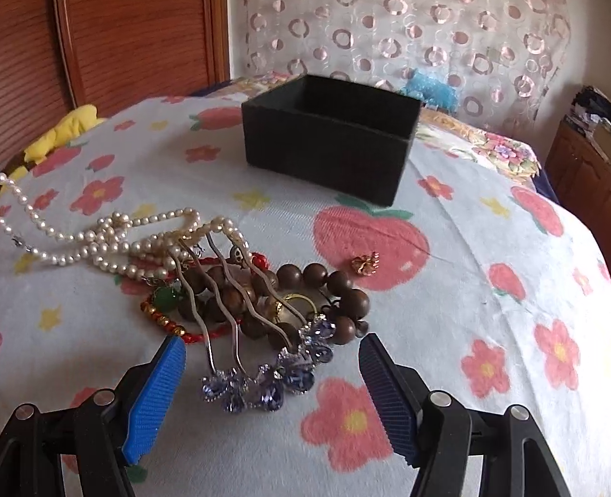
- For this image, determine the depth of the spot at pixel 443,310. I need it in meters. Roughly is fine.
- The spot at pixel 443,310 appears at a camera distance of 0.16 meters.
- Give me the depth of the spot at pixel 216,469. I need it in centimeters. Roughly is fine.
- The spot at pixel 216,469 sits 9 centimeters from the camera.
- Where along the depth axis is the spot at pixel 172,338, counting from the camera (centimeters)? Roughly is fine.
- The z-distance from the camera to the spot at pixel 172,338 is 10 centimeters.
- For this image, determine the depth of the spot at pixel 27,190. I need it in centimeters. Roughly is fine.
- The distance between the lens and the spot at pixel 27,190 is 22 centimeters.
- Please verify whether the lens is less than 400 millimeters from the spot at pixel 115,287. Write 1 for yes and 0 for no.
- 1
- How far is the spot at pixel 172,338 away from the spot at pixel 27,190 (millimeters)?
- The real-world distance between the spot at pixel 172,338 and the spot at pixel 27,190 is approximately 304 millimeters.
